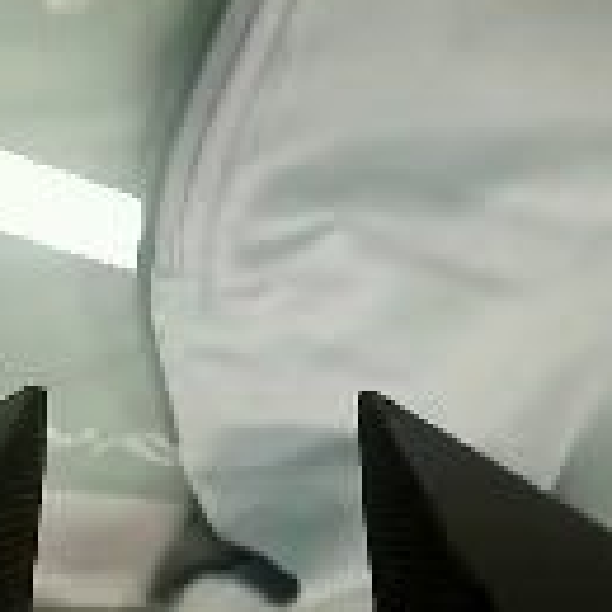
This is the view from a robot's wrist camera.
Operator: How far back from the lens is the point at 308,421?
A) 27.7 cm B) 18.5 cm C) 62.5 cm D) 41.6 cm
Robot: A) 27.7 cm
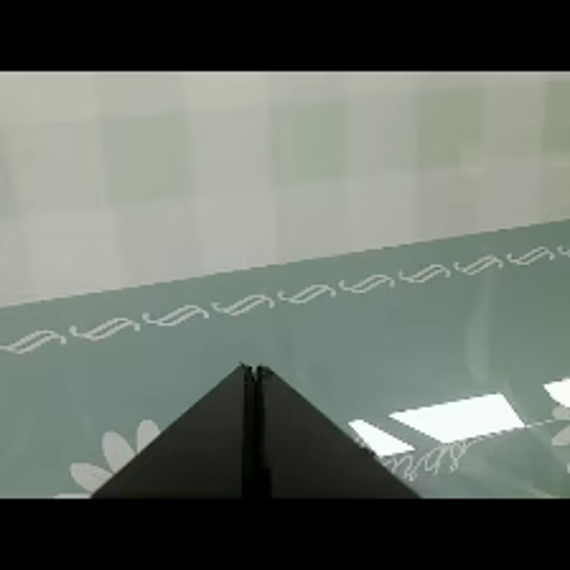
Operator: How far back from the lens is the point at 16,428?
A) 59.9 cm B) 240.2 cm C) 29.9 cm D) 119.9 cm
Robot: C) 29.9 cm
